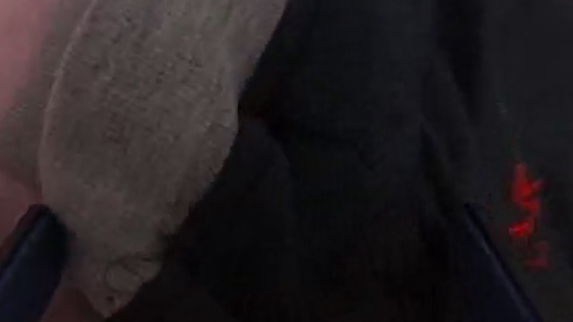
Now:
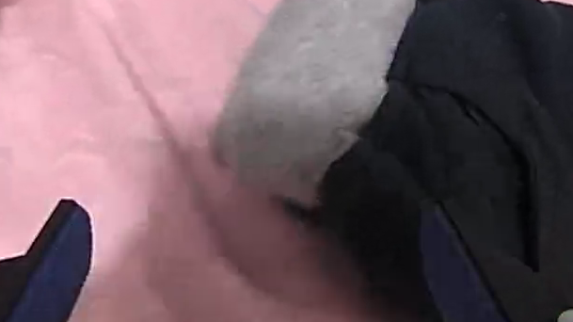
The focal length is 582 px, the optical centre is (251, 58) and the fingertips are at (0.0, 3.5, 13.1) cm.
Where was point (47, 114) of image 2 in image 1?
out of view
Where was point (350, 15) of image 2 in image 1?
out of view
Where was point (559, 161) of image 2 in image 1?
[485, 169]
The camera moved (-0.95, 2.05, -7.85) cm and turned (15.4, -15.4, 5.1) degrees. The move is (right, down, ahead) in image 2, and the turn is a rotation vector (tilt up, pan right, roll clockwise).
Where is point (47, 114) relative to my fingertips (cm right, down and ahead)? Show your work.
Match in image 1: out of view, so can't triangulate
Estimated depth ≈ 23.1 cm
Right of the camera ≈ -8.5 cm
Down from the camera ≈ 2.3 cm
From the fingertips = (right, down, depth) - fingertips = (-8.5, 2.3, 23.1) - (0.0, 3.5, 13.1) = (-8.5, -1.2, 10.0) cm
If I closed now, would that point be between the fingertips? no
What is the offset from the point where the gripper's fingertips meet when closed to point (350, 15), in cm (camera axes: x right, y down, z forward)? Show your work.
Match in image 1: out of view, so can't triangulate
Estimated depth ≈ 20.0 cm
Right of the camera = (x - centre x) × depth / focal length = (350 - 251) × 20.0 / 582 = 3.4 cm
Down from the camera = (y - centre y) × depth / focal length = (15 - 58) × 20.0 / 582 = -1.5 cm
From the fingertips = (right, down, depth) - fingertips = (3.4, -1.5, 20.0) - (0.0, 3.5, 13.1) = (3.4, -5.0, 6.9) cm
If I closed now, would that point be between the fingertips? no
